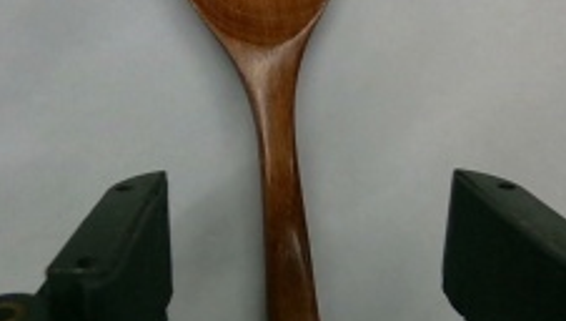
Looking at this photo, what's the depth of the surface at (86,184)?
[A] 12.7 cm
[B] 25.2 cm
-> [A] 12.7 cm
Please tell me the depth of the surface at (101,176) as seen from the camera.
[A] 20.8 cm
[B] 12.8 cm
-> [B] 12.8 cm
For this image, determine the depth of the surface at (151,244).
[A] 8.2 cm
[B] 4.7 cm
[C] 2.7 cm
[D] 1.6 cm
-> [A] 8.2 cm
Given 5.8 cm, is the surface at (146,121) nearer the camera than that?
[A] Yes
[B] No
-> [B] No
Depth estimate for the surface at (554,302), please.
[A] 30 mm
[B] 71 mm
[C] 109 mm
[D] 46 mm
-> [B] 71 mm
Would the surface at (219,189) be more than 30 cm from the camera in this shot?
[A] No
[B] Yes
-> [A] No
